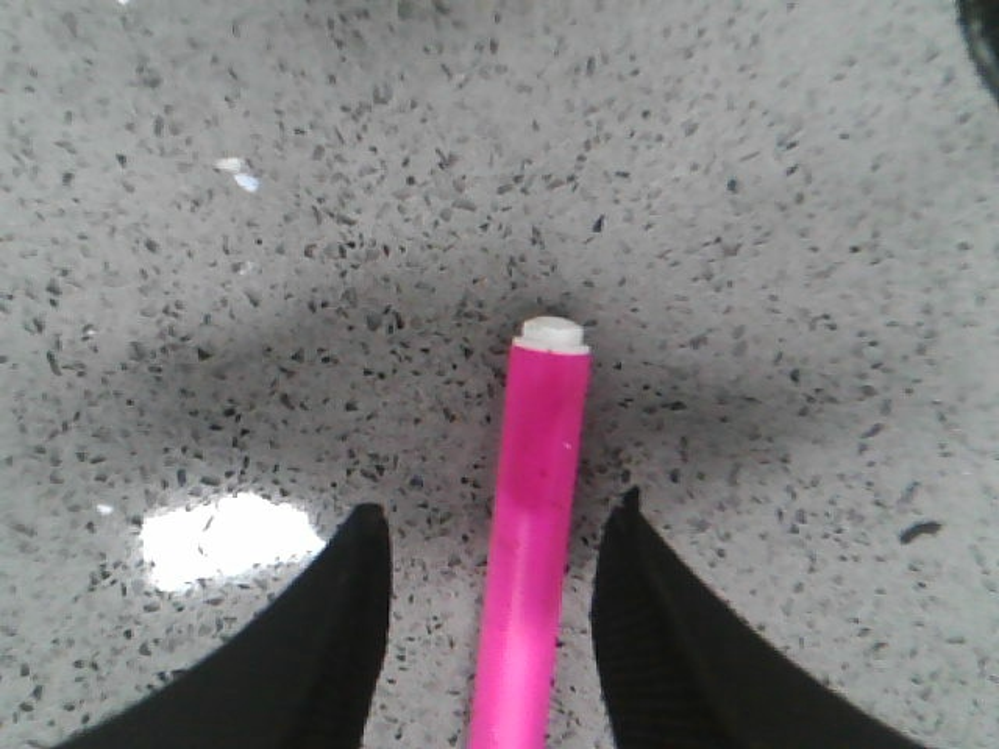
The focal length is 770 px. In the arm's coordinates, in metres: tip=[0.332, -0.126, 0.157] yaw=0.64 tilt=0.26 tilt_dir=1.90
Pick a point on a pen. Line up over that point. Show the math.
Pen: pixel (536, 529)
Going straight down, the gripper lands at: (475, 475)
Error right in the image ≈ 0.011 m
Error up in the image ≈ -0.007 m
Image right, in the arm's axes = (cos(yaw), sin(yaw)) = (cos(0.64), sin(0.64)) = (0.802, 0.597)
Image up, in the arm's axes = (-sin(yaw), cos(yaw)) = (-0.597, 0.802)
Move = error right * image right + error up * image up = 0.011 * (0.802, 0.597) + (-0.007) * (-0.597, 0.802) = (0.013, 0.001) m
Goal = tip + move = (0.332, -0.126) + (0.013, 0.001) = (0.345, -0.125) m
Distance to move = sqrt(0.013^2 + 0.001^2) = 0.013 m
Lined up before moving (within 0.02 m)? 0.013 < 0.02, so yes
